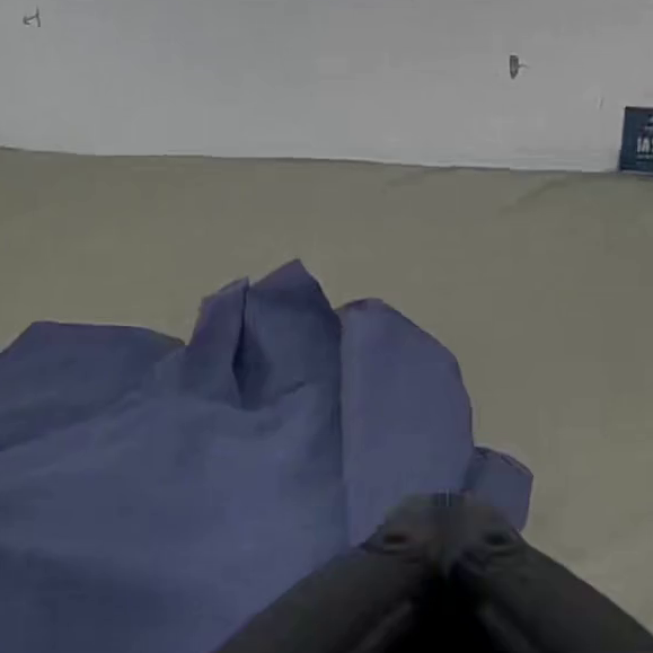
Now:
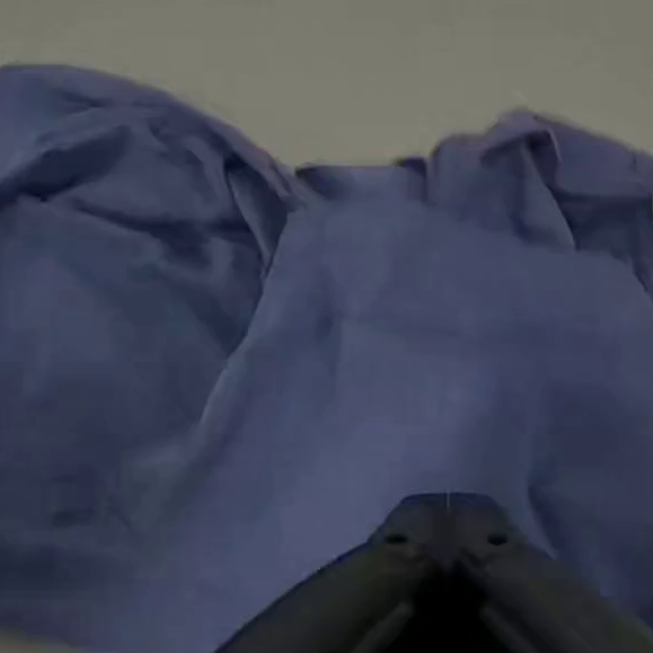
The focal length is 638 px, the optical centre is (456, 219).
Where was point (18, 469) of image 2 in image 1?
[86, 584]
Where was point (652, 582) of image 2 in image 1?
hidden
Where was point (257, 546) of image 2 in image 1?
hidden
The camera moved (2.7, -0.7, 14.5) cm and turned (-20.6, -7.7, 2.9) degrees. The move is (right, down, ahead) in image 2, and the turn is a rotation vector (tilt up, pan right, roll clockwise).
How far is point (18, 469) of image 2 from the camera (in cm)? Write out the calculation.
In image 1: (86, 584)
Lens distortion: too large to triangulate
Depth ≈ 20.9 cm
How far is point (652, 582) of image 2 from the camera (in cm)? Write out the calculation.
In image 1: hidden, so can't triangulate
Depth ≈ 16.5 cm
